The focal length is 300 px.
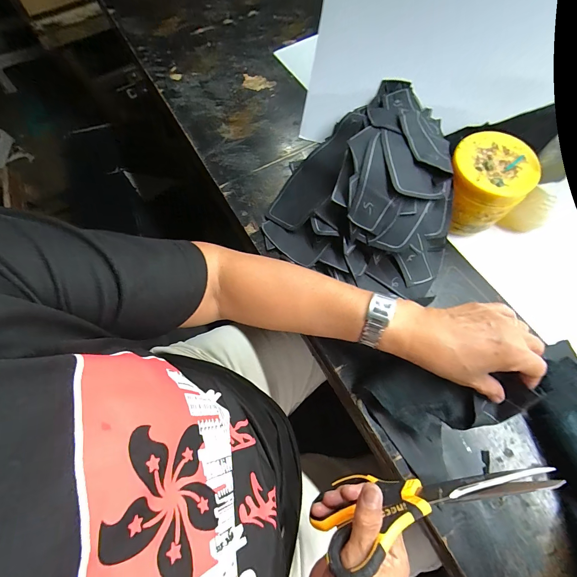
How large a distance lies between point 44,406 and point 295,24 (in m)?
0.701

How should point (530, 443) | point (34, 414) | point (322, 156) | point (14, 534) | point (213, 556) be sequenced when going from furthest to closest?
point (322, 156) → point (530, 443) → point (213, 556) → point (34, 414) → point (14, 534)

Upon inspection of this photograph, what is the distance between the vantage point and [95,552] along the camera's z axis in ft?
0.454

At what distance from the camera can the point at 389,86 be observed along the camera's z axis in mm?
394

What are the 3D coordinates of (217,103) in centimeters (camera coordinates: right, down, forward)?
(-12.5, -32.6, 52.1)

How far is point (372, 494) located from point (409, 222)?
271 millimetres

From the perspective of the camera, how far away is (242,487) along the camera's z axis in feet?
0.825

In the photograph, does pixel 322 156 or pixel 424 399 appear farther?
pixel 322 156

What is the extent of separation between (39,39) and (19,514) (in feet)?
8.140

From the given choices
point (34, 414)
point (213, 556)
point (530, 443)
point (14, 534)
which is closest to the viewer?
point (14, 534)

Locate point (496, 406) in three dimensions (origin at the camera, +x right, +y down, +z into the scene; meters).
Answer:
(0.217, 0.123, 0.309)

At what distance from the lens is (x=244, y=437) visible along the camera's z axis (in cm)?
27.7

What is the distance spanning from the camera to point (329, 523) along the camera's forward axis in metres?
0.272

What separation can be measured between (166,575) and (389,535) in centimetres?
17.0

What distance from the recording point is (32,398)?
0.147m

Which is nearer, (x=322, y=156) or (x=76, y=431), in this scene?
(x=76, y=431)

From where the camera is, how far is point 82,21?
112.7cm

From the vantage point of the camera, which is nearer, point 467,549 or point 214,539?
point 214,539

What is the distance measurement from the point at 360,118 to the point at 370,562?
477 millimetres

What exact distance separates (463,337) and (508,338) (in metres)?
0.034

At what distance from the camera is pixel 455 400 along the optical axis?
1.037 ft

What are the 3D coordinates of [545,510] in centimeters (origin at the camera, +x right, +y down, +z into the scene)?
(24.9, 21.5, 28.6)

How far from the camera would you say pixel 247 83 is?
52.2 centimetres
